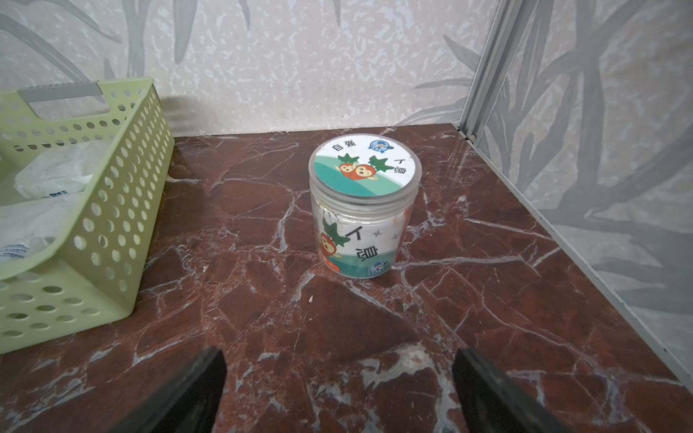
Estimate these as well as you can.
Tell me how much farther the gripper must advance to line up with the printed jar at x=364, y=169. The printed jar at x=364, y=169 lies ahead of the gripper tips, along the gripper axis, by 112 millimeters.
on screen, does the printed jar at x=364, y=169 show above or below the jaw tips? In the photo, the printed jar at x=364, y=169 is above the jaw tips.
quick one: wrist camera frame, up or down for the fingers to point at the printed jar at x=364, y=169 The gripper, to aim squarely at the printed jar at x=364, y=169, must move in the image up.
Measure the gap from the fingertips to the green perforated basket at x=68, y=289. The straight-line distance between the gripper tips and the green perforated basket at x=68, y=289 is 180 millimeters.
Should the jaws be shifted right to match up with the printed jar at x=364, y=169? yes
